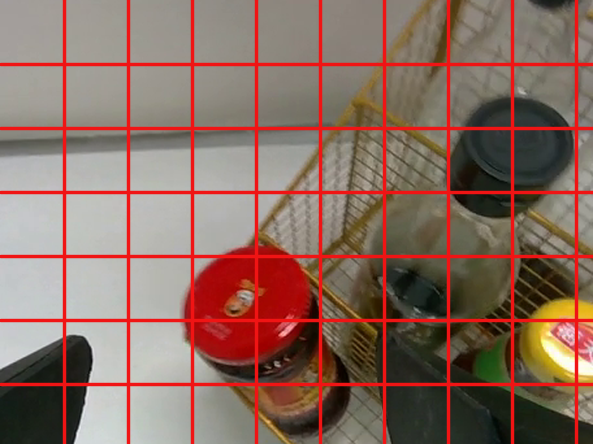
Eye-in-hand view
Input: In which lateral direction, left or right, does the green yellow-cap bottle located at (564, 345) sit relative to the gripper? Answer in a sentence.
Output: To grasp the green yellow-cap bottle located at (564, 345), the jaws have to slide right.
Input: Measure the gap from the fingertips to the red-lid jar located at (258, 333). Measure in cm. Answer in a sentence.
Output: Distance from the claw tips to the red-lid jar located at (258, 333) is estimated at 8.8 cm.
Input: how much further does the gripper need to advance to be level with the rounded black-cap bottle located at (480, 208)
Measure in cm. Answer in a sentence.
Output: Depth-wise, along the approach, the rounded black-cap bottle located at (480, 208) lies in front of the fingers by 3.4 cm.
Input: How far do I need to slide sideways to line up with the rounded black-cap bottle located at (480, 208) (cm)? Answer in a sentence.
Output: Relative to the jaws, the side-to-side position of the rounded black-cap bottle located at (480, 208) is 7.5 cm to the right.
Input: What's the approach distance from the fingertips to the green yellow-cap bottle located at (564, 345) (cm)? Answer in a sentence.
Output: The green yellow-cap bottle located at (564, 345) lies ahead of the gripper tips, along the gripper axis, by 1.4 cm.
